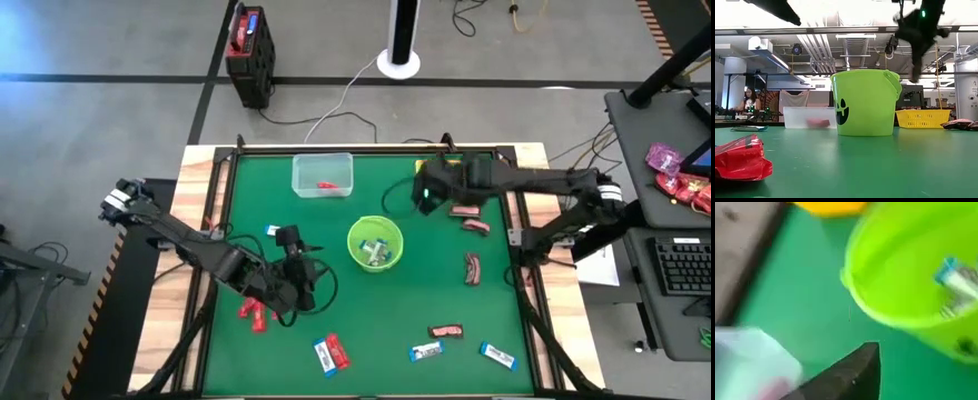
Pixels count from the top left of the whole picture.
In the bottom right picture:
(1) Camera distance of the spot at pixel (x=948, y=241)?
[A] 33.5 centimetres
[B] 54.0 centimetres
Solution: A
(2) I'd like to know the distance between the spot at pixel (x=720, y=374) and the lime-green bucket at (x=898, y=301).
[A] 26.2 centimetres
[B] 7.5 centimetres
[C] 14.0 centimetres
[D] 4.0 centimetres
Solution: A
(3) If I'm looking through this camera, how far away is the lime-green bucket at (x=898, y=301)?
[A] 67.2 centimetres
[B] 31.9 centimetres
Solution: B
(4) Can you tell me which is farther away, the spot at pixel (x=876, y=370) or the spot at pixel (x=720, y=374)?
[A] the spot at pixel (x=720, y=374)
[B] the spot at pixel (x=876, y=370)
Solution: A
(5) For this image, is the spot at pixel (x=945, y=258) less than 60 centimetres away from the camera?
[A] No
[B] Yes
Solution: B
